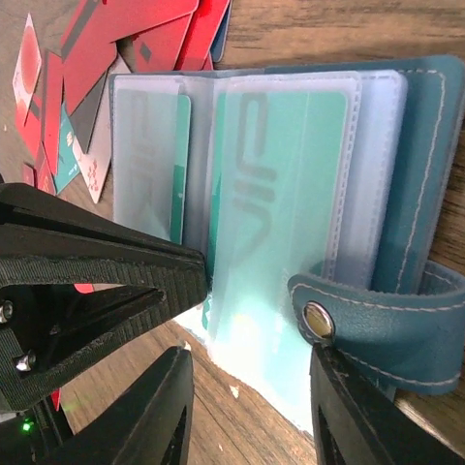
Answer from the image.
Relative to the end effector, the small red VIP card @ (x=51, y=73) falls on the left.
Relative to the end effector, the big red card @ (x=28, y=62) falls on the left.
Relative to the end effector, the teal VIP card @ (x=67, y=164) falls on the left.
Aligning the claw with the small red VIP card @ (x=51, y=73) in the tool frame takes 14.8 cm left and 6.1 cm up.
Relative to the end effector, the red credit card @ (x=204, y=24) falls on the left.
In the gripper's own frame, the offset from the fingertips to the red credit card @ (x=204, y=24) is 1.7 cm left, 8.2 cm up and 8.3 cm forward.
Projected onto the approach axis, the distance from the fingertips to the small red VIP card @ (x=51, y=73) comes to 22.7 cm.
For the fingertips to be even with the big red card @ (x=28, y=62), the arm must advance 28.1 cm.
